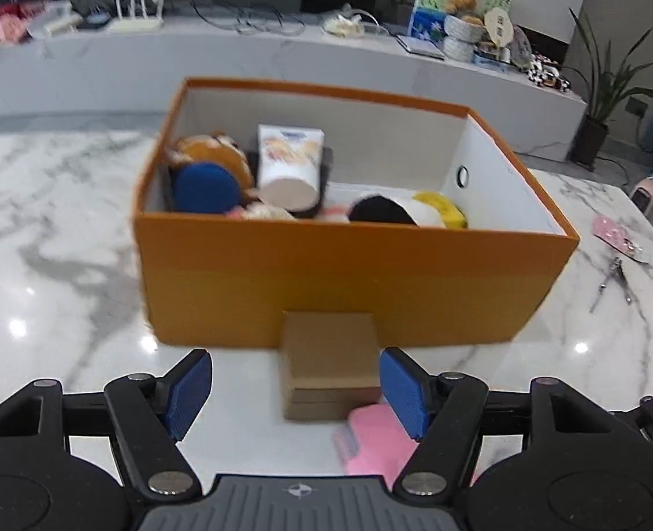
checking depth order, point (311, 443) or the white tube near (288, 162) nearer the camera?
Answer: It looks like point (311, 443) is nearer.
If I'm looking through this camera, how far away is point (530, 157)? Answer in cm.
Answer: Roughly 164.6 cm from the viewpoint.
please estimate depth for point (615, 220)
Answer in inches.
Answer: Approximately 21.8 in.
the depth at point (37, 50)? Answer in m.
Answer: It's about 1.134 m away.
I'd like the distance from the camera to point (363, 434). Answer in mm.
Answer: Around 243 mm.
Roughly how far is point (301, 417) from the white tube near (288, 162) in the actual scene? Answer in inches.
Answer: My estimate is 6.9 in.
